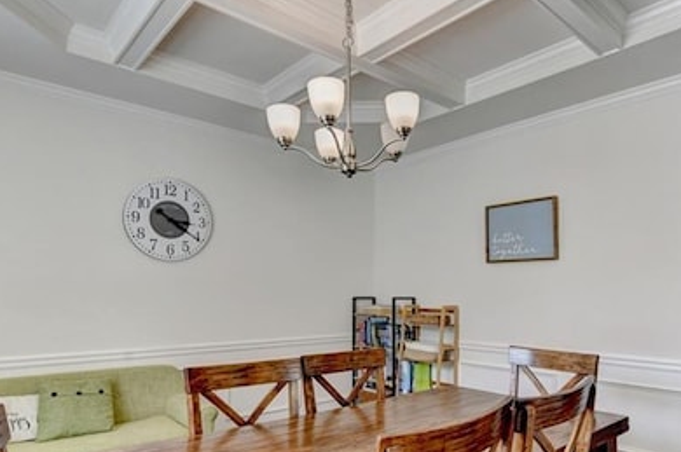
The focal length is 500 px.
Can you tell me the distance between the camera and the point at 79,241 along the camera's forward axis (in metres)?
3.49

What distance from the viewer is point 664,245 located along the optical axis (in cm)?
295

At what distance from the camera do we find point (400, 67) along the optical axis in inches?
123

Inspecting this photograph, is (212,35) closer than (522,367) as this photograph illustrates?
No

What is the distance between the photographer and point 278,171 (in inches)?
176

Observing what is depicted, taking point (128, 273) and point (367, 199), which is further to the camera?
point (367, 199)

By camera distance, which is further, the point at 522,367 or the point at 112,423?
the point at 112,423

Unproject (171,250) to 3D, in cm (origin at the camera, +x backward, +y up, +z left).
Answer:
(-382, -20, 123)

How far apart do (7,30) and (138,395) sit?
221 cm

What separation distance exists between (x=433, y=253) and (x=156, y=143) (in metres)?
2.41

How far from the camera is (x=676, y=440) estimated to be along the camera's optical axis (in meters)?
2.75

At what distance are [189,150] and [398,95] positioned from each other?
2.29 metres

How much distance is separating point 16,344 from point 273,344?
5.85ft

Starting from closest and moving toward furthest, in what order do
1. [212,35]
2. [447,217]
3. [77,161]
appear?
[212,35] → [77,161] → [447,217]

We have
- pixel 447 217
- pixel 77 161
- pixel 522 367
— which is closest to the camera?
pixel 522 367

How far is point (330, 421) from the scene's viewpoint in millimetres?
2078

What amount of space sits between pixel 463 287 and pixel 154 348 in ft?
8.10

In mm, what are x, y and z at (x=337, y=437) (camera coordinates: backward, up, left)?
(-1852, -820, 7)

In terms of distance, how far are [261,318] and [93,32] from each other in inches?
91.0

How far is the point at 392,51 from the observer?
2.86 meters

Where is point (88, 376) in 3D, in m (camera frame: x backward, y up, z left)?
(-3.24, -0.97, 1.59)

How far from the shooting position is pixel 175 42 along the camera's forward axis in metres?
3.11

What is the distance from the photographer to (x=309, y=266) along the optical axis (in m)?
4.57
